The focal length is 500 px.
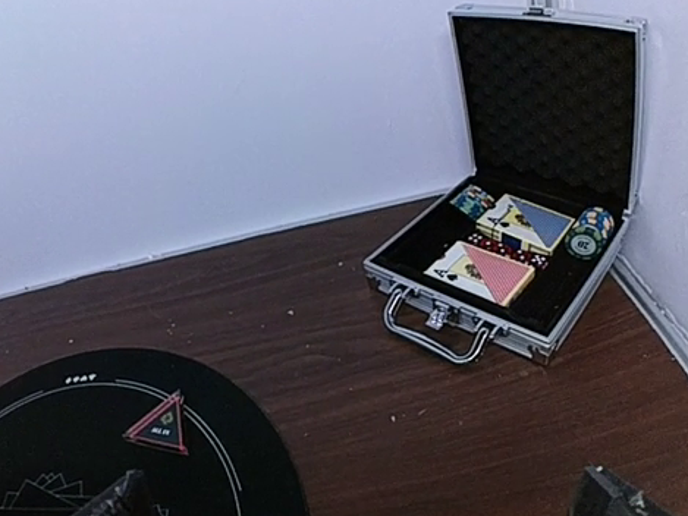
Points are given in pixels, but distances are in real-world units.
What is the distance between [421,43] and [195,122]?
28.5 cm

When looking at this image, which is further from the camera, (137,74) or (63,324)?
(63,324)

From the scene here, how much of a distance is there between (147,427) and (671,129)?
0.551 m

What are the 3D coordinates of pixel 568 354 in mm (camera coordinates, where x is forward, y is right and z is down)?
(394, 193, 84)

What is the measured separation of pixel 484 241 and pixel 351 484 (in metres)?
0.282

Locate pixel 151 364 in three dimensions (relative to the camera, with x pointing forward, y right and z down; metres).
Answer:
(0.481, -0.198, 0.110)

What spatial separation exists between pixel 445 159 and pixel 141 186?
396mm

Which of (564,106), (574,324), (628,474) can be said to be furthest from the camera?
(564,106)

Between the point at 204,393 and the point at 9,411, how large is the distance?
0.250m

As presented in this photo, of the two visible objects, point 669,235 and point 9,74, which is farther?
point 9,74

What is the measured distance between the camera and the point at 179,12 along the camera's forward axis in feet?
1.622

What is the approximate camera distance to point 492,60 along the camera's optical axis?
47.4 centimetres

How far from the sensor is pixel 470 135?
1.812 ft

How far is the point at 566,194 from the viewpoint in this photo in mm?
510

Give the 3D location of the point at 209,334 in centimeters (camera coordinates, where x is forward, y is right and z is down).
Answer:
(50.4, -14.1, 8.1)

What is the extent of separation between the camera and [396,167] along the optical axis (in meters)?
0.628

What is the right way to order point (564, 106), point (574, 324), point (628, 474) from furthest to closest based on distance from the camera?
point (564, 106)
point (574, 324)
point (628, 474)

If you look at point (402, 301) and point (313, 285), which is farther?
point (313, 285)

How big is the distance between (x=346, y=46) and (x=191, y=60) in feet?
0.595

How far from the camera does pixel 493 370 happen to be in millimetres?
401

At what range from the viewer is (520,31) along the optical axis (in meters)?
0.430

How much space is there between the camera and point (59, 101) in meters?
0.532

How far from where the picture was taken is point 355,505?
1.076ft
